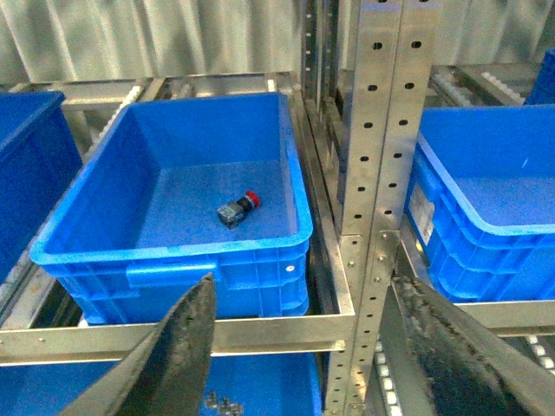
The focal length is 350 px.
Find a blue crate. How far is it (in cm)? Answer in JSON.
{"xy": [135, 233], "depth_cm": 64.1}
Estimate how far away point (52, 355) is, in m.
0.511
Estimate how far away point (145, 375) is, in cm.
6.5
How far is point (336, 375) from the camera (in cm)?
66.5
